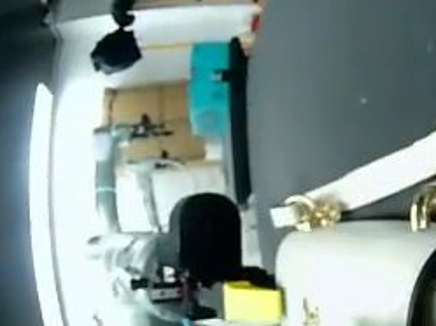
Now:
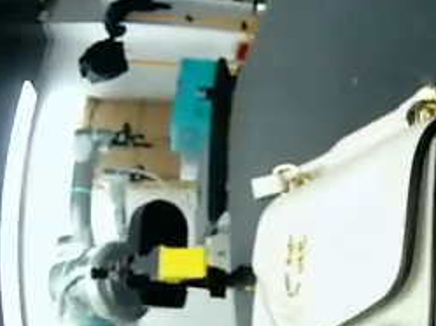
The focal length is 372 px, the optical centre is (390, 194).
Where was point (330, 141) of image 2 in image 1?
[345, 164]
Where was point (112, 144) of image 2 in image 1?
[132, 138]
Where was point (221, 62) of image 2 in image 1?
[234, 41]
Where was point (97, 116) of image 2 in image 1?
[115, 107]
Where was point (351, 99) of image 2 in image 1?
[363, 121]
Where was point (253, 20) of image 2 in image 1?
out of view
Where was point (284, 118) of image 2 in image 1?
[296, 122]
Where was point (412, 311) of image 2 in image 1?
out of view
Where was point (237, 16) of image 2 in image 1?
out of view
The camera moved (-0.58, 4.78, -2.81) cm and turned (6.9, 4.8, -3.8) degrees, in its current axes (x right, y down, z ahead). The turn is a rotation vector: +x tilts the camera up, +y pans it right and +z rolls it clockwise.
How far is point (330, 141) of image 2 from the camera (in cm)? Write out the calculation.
Same point in image 1: (345, 164)
Lens distortion: small
Corrected for the turn = (345, 164) rotated by (-6.9, -4.8, 3.8) degrees = (314, 205)
Shift in y = 205 - 141 = 64 px
Pixels from centre = 205 - 194 = 11 px
Depth = (focal length · move down - pixels from centre · move ahead) / shift = (372 · 4.78 - 11 · (-2.81)) / 64 = (1778.16 - (-30.91)) / 64 = 1809.07 / 64 = 28.3 cm
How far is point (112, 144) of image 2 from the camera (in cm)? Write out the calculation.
Same point in image 1: (132, 138)
Lens distortion: too large to triangulate
Estimated depth ≈ 123.4 cm
